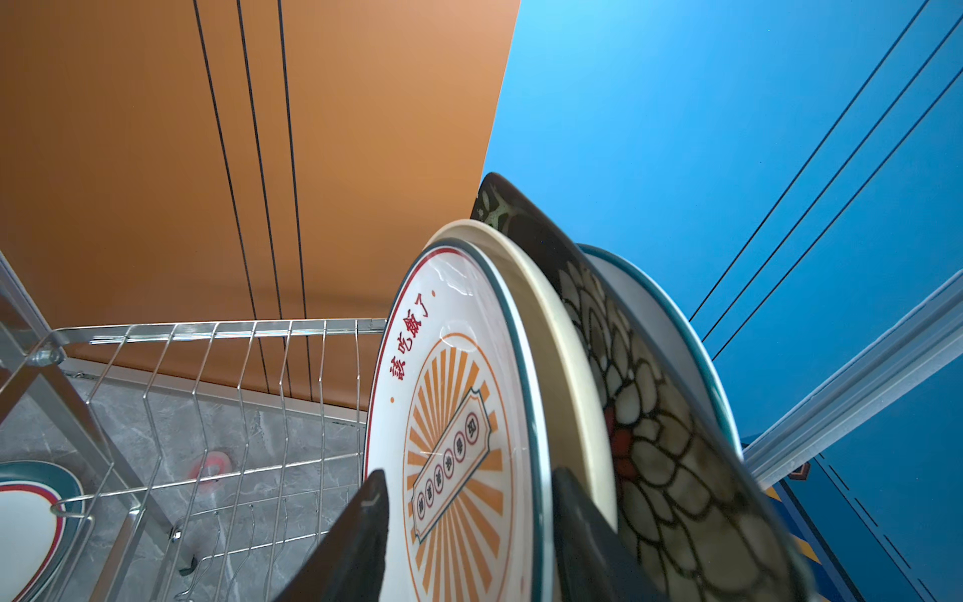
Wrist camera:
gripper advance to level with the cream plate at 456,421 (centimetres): 6
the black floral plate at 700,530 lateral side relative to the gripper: right
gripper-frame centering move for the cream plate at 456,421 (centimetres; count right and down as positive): (-1, 4)
